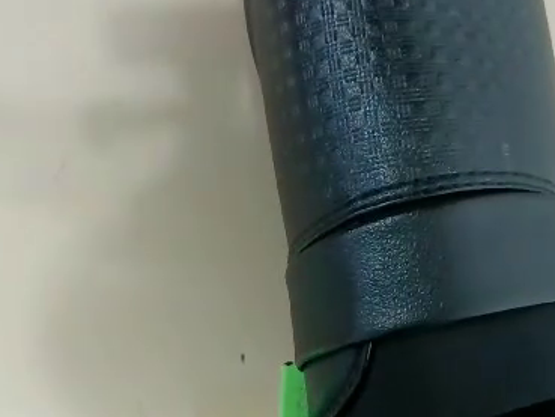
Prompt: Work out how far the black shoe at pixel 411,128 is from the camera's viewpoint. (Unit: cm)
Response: 9.6

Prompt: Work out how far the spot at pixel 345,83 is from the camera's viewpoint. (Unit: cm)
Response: 10.3

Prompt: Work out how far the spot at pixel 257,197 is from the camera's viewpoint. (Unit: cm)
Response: 20.4

